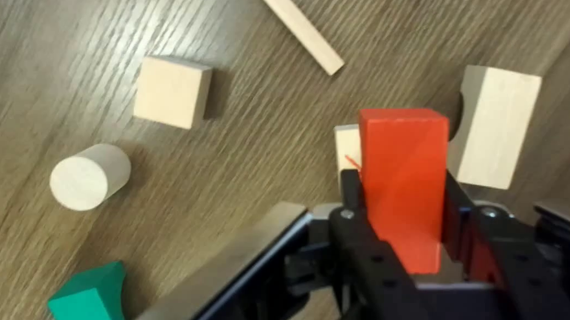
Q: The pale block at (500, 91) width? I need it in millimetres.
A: Approximately 33 mm
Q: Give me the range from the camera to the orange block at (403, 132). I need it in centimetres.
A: Approximately 14.9 cm
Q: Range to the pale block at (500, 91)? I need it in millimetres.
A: Approximately 206 mm
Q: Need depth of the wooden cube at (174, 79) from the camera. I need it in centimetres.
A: Approximately 19.7 cm
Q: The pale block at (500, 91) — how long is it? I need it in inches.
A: Approximately 2.4 in
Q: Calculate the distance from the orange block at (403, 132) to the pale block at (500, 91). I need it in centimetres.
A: Approximately 8.6 cm
